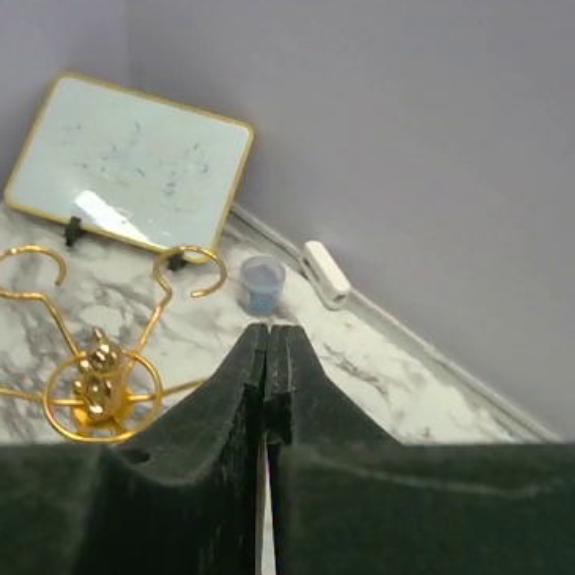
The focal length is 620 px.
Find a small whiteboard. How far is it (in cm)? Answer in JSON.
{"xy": [131, 161], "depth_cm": 85.3}
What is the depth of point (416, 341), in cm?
82.6
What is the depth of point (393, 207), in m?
0.771
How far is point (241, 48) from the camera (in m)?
0.813
